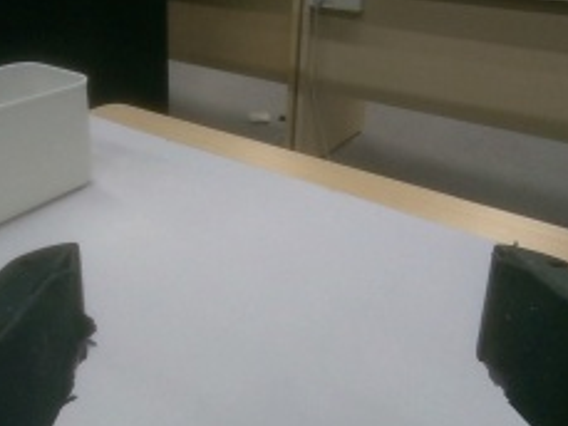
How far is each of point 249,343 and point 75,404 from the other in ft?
0.339

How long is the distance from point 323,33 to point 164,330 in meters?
1.666

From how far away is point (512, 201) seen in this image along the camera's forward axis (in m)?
2.042

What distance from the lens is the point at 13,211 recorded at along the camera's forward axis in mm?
413

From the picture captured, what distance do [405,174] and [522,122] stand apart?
0.573 metres

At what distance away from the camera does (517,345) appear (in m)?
0.093

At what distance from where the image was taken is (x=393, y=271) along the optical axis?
39.2 cm

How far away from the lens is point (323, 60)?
1.883 m

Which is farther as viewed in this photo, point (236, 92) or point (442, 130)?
point (236, 92)

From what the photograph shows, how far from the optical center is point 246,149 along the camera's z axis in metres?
0.621

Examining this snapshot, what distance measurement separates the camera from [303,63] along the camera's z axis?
1.915 metres

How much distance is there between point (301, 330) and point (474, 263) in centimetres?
15.3

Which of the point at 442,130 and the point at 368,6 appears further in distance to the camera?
the point at 442,130

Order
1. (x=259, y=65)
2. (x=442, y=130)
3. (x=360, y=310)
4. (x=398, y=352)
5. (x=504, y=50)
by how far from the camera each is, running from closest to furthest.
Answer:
1. (x=398, y=352)
2. (x=360, y=310)
3. (x=504, y=50)
4. (x=259, y=65)
5. (x=442, y=130)

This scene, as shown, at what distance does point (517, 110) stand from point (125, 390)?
1636mm

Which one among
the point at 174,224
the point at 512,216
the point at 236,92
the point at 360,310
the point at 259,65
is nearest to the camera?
the point at 360,310

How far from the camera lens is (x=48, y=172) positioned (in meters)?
0.431

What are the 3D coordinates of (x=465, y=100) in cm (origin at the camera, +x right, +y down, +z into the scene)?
(55.0, -34.4, 172.5)

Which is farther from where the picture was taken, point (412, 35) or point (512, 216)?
point (412, 35)

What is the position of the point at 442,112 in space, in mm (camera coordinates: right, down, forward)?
(499, -317, 1780)

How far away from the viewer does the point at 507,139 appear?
8.407 ft

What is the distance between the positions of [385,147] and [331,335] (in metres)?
2.156

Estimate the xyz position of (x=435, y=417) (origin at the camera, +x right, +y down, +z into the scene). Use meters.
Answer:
(0.077, 0.105, 0.280)
